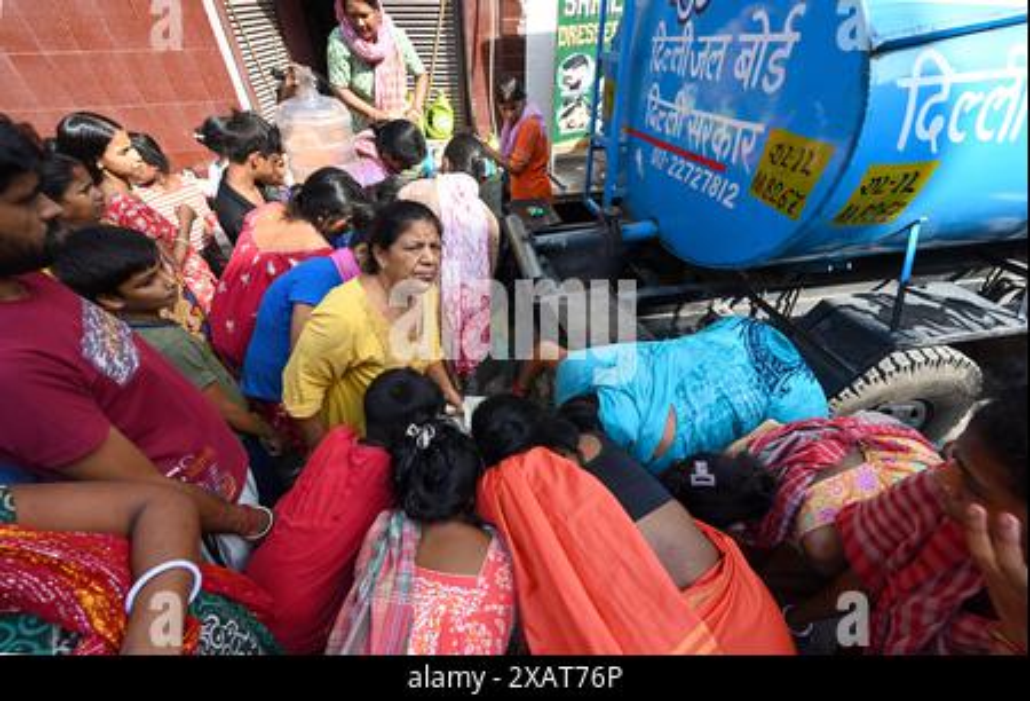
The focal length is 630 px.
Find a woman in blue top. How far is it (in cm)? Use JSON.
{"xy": [692, 390], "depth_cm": 176.9}
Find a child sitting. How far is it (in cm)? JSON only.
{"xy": [140, 308], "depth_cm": 159.5}
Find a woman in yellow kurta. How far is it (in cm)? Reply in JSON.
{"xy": [371, 326], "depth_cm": 168.4}
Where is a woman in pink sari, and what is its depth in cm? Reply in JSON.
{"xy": [463, 250], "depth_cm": 224.5}
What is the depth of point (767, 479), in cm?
149.2
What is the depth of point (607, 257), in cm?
268.5
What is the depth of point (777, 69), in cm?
167.5
